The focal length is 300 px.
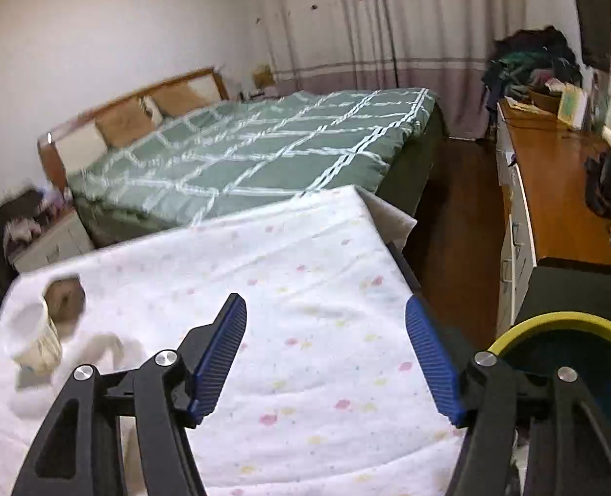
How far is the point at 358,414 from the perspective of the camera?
0.174 metres

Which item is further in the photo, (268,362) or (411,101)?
(411,101)

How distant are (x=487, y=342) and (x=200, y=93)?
9.729 feet

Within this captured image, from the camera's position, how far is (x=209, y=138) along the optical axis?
5.584ft

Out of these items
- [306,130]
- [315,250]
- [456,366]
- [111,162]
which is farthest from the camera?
[111,162]

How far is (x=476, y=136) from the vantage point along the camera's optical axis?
2.332m

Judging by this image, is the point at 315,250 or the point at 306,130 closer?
the point at 315,250

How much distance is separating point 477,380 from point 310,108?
6.258 ft

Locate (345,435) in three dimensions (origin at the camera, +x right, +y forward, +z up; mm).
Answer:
(23, 164, -120)

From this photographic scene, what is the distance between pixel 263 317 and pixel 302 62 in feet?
10.562

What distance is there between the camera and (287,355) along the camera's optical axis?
0.736ft

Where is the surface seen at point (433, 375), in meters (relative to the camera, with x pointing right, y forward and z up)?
(0.038, 0.080, -0.040)

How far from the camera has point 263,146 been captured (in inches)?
50.79

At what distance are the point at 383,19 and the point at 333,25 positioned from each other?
1.716 feet

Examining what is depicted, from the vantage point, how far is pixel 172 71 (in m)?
2.269

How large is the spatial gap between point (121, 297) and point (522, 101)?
6.555 ft

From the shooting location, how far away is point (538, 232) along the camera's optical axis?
1.655ft

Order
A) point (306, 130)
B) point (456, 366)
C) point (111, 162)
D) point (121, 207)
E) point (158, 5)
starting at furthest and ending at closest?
point (158, 5), point (111, 162), point (306, 130), point (121, 207), point (456, 366)

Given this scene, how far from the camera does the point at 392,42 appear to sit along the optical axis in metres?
2.245

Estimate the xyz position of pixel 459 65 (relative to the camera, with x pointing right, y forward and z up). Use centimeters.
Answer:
(135.3, 205.2, 160.1)

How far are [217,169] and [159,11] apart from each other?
2.223 m

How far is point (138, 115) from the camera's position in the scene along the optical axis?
1982 mm

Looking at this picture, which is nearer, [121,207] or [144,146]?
[121,207]
